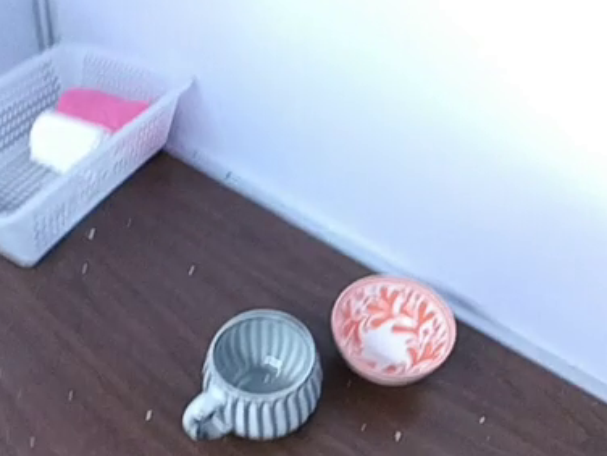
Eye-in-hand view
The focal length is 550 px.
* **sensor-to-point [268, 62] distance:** 60.1 cm
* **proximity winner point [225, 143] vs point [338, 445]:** point [338, 445]
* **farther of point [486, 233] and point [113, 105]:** point [113, 105]
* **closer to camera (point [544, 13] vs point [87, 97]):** point [544, 13]
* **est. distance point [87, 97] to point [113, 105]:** 5.2 cm
